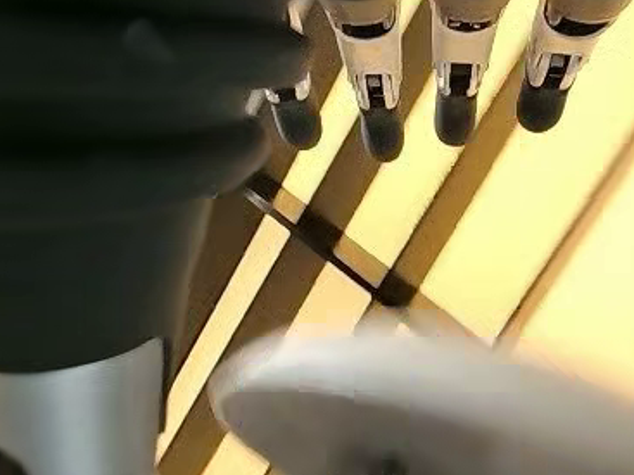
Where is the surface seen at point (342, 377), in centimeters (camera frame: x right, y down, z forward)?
(0.6, 3.3, 12.7)

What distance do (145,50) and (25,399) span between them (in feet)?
0.13

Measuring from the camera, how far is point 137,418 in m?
0.07

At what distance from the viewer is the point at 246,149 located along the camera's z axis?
0.06m

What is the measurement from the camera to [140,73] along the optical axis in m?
0.05

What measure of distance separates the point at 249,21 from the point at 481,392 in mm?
89

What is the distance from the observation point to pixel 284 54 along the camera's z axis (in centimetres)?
6.4

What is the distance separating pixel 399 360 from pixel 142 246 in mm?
77

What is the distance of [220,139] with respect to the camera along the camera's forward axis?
0.06 m

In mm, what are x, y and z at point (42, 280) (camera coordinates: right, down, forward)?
(-26, 4, 57)

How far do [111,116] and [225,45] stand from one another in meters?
0.01

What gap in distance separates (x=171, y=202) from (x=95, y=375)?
2.2cm

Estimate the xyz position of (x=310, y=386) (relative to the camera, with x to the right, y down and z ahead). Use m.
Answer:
(-0.002, 0.036, 0.132)

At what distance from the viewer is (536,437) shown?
0.11 meters

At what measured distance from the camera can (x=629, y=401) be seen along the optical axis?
0.11 metres

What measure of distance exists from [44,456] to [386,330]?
7.7 cm

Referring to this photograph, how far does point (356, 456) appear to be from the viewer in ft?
0.49

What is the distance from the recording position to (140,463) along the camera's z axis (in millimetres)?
82
